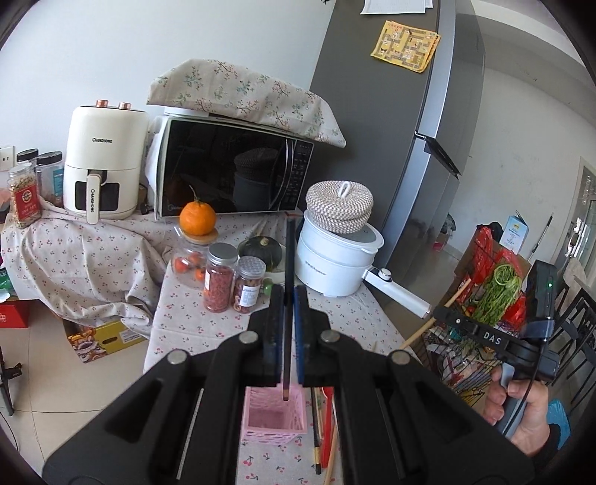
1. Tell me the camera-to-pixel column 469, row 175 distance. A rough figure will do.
206 cm.
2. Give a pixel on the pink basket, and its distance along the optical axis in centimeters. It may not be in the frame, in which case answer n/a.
column 274, row 418, 28 cm
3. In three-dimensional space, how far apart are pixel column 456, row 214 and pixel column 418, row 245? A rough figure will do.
198 cm.
